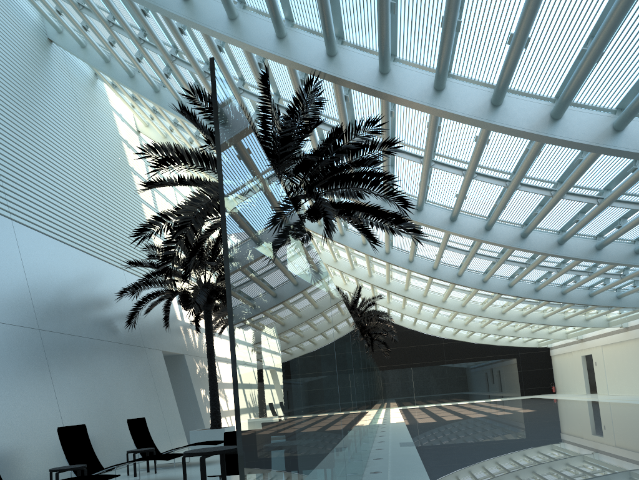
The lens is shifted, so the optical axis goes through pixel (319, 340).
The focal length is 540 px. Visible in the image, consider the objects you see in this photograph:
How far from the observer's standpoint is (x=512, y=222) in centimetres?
1464

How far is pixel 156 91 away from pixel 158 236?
20.0 ft

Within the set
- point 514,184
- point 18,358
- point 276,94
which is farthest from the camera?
point 276,94

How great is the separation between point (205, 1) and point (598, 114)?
6930 millimetres

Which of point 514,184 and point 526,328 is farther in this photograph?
point 526,328

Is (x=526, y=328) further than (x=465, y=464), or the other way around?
(x=526, y=328)

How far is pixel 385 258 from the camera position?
21.1 meters

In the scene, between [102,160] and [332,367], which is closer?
[332,367]

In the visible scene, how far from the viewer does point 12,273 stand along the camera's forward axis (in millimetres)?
11239

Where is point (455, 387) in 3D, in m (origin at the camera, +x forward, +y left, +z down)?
(37.31, -9.35, 3.18)

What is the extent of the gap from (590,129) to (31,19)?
16.1 meters

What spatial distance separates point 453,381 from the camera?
3734 cm

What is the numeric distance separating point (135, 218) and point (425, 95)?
13.2 metres

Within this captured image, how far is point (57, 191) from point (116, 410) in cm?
599

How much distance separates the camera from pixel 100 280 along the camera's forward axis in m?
15.1

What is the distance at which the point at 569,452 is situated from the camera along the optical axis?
9.31 m

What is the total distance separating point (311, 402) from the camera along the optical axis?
381 centimetres

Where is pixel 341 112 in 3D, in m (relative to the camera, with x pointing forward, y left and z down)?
(11.06, -0.44, -4.65)

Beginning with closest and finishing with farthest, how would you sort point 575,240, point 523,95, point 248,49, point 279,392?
point 279,392, point 523,95, point 248,49, point 575,240

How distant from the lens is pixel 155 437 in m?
15.3

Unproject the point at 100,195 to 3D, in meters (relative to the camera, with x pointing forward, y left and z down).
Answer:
(17.01, 6.84, -4.54)

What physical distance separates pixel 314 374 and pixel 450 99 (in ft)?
22.1

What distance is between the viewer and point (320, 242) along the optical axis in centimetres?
2691
